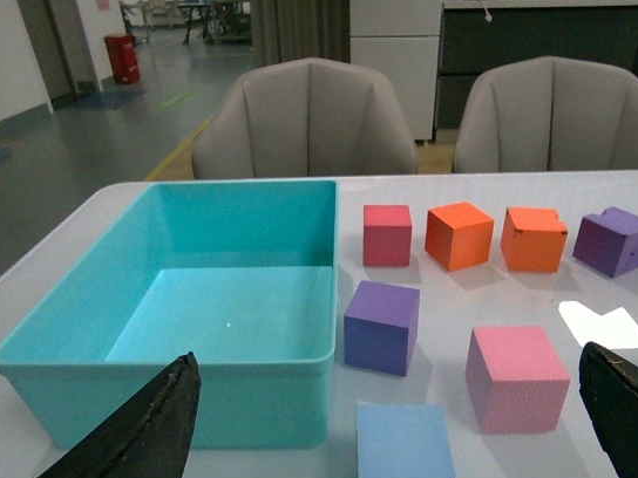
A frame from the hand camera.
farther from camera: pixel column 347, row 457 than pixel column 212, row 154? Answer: no
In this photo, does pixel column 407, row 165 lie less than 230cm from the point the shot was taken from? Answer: yes
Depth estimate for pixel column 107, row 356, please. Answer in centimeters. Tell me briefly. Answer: Depth: 47.6cm.
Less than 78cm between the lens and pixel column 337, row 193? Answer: yes
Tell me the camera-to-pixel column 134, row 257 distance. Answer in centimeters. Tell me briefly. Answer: 54.8cm or so.
